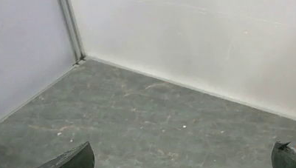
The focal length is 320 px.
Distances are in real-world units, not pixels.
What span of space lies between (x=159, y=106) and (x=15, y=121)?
1.298ft

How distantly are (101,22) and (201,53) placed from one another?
358 mm

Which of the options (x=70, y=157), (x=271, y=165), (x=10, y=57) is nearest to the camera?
(x=70, y=157)

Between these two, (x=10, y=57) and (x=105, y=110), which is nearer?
(x=105, y=110)

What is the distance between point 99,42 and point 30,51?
0.216 meters

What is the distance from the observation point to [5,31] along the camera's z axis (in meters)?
0.962

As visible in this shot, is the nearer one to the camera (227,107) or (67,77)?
(227,107)

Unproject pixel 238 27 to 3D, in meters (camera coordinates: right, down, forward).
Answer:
(0.226, -0.138, 0.784)

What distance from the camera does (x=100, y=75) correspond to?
1.050 m

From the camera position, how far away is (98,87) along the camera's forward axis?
3.263 ft

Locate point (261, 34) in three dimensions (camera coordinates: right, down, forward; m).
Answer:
(0.275, -0.119, 0.755)

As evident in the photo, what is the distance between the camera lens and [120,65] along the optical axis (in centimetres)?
108.5

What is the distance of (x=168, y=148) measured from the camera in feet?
2.480

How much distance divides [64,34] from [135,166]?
597 millimetres

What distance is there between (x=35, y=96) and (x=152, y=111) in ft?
1.217

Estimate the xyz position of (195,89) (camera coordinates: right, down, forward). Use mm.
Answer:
(141, 16, 935)

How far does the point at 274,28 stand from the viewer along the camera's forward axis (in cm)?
72.9

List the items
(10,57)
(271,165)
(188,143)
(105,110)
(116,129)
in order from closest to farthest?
1. (271,165)
2. (188,143)
3. (116,129)
4. (105,110)
5. (10,57)

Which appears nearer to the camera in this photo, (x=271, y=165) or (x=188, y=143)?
(x=271, y=165)

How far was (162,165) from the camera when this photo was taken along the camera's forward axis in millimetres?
715

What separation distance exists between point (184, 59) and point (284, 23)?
0.312 meters

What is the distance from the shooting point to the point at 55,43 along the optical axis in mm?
1119

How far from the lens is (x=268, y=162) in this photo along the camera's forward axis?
0.680 meters
